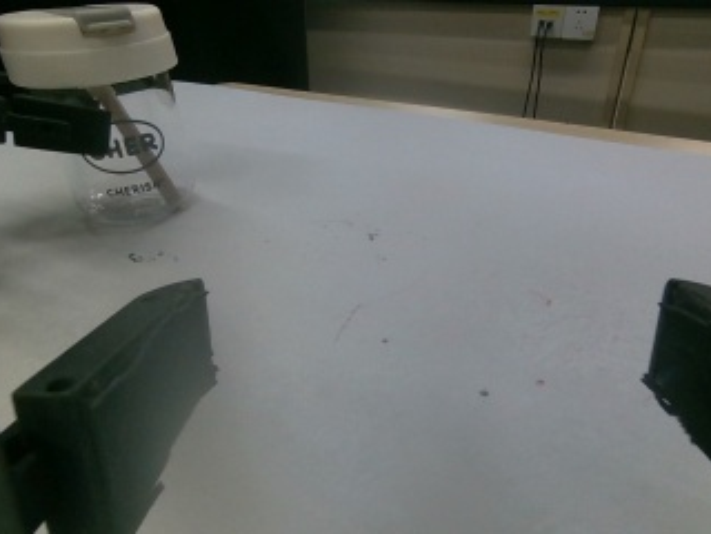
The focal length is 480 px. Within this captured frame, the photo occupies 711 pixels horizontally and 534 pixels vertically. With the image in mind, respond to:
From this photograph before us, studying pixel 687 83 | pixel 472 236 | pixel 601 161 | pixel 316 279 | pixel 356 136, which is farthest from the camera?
pixel 687 83

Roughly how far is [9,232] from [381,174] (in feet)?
0.78

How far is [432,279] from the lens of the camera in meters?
0.23

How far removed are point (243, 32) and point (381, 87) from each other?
1.790 feet

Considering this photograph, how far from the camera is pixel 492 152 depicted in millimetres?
370

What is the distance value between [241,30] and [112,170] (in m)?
1.09

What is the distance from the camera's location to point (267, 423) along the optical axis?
0.554 feet

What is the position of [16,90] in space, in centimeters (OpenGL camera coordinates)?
(-17.0, 8.9, -25.2)

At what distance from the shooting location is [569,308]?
20.8 cm

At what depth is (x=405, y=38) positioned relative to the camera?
4.946ft

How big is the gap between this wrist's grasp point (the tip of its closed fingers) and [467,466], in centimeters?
7.0

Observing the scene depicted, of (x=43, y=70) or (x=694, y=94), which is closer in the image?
(x=43, y=70)

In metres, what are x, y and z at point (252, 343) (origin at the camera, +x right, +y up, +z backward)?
(-0.043, -0.032, -0.205)

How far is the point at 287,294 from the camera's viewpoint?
9.14 inches

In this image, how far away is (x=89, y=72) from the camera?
0.25 m

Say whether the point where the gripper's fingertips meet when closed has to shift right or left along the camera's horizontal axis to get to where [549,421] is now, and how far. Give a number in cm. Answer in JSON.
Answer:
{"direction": "right", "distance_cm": 5.0}

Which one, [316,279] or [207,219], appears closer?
[316,279]

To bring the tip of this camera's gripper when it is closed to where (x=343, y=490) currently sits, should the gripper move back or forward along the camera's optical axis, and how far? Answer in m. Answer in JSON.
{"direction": "forward", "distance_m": 0.034}

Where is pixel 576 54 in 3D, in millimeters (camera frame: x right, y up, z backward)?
(619, 594, -1307)

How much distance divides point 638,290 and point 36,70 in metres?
0.31

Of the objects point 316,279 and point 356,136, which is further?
point 356,136

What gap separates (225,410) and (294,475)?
0.127 ft

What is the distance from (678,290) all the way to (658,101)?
1495mm

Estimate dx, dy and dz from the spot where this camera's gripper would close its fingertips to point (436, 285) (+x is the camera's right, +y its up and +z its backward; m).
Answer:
(0.023, -0.003, -0.117)

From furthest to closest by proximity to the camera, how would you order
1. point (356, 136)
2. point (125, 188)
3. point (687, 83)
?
point (687, 83) > point (356, 136) > point (125, 188)

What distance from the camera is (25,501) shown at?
0.06 meters

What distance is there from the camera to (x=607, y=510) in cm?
13.3
